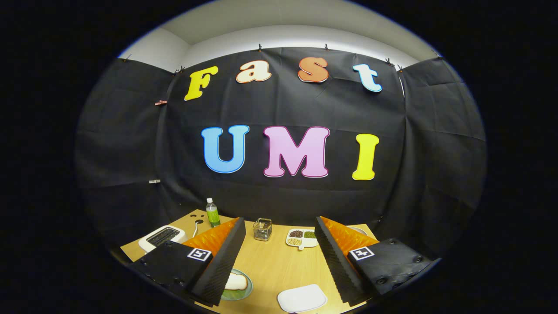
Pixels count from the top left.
The range from the camera to point (201, 162) is eighty-three centimetres.
Point (257, 183) lies at roughly eighty centimetres from the camera.
A string stretched from point (257, 183) to point (201, 162) would measure forty-one centimetres.
The range from the camera to point (308, 69) is seventy-one centimetres.
The image puts point (222, 145) at a depth of eighty centimetres.
Straight-line distance, point (222, 145) to point (336, 88): eighty centimetres.
